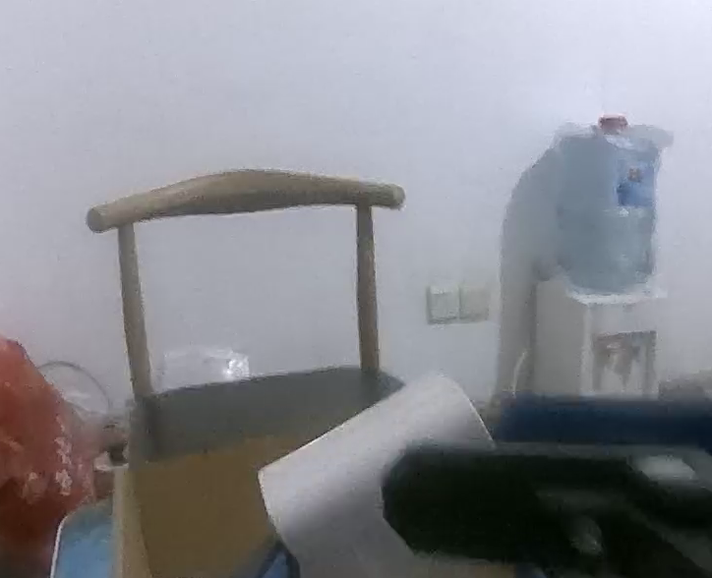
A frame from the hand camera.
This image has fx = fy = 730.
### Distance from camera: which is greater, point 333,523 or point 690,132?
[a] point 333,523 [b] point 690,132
b

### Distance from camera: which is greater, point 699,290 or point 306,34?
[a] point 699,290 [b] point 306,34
a

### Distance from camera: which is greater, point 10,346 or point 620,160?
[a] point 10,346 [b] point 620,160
b

